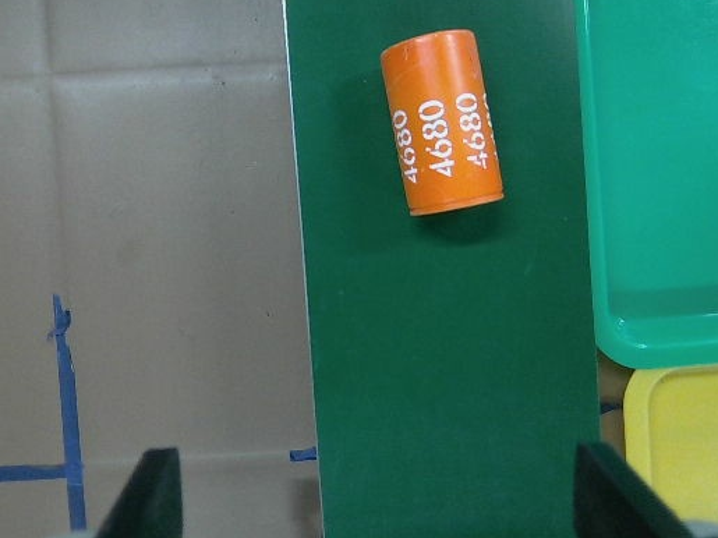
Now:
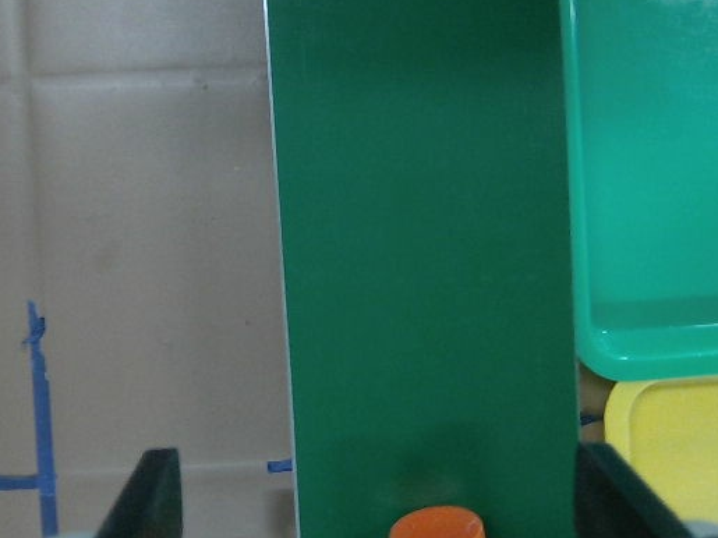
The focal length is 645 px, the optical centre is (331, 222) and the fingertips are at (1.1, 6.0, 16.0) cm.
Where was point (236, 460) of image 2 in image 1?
[258, 449]
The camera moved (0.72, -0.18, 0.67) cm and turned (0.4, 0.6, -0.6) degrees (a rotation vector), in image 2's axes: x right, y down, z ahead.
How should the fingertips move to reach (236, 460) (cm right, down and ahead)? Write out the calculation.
Match in image 1: (258, 449)
Lens distortion: small
Corrected for the turn = (258, 449) rotated by (-0.4, -0.6, 0.6) degrees = (249, 454)
Parallax in x = 249 - 236 = 13 px
Pixels from centre = 249 - 331 = -82 px
Depth = (focal length * move right - pixels from centre * move ahead) / parallax = (645 * 0.72 - (-82) * 0.67) / 13 = (464.4 - (-54.94)) / 13 = 519.34 / 13 = 39.9 cm
Right of the camera = (x - centre x) * depth / focal length = (236 - 331) * 39.9 / 645 = -5.9 cm
Down from the camera = (y - centre y) * depth / focal length = (460 - 222) * 39.9 / 645 = 14.7 cm
From the fingertips = (right, down, depth) - fingertips = (-5.9, 14.7, 39.9) - (1.1, 6.0, 16.0) = (-7.0, 8.7, 23.9) cm
Between the fingers? no
